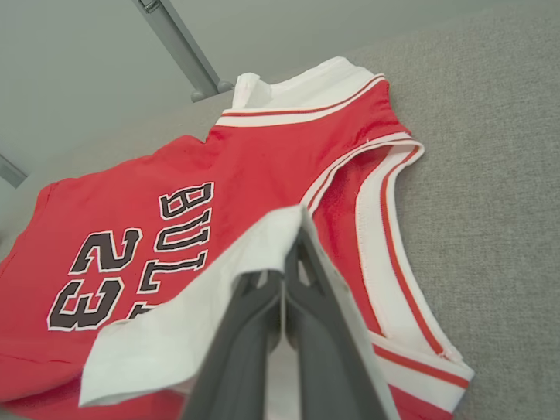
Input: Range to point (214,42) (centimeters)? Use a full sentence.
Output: Seen from the camera, point (214,42) lies at a depth of 73.1 cm.
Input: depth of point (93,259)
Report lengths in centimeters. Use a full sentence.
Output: The z-distance from the camera to point (93,259) is 31.0 cm.
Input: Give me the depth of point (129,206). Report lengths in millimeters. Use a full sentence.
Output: Point (129,206) is at a depth of 335 mm.
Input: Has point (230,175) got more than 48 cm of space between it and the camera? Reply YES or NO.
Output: NO.
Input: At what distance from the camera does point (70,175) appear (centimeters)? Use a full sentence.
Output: The distance between the lens and point (70,175) is 48.8 cm.
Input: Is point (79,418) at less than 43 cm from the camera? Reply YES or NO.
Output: YES.
